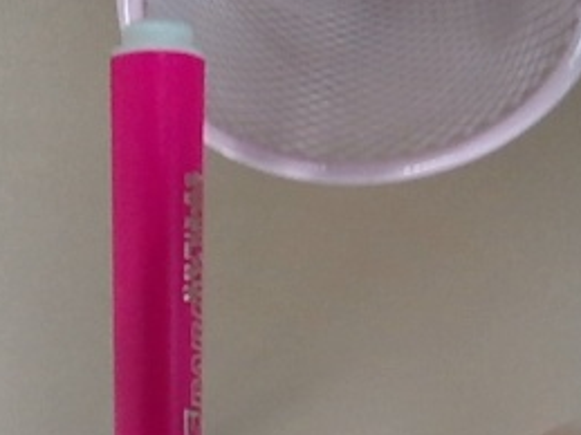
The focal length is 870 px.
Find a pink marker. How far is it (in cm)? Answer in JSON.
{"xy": [160, 68], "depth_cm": 12.5}
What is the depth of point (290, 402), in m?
0.52
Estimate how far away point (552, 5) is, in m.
0.17
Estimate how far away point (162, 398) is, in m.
0.14
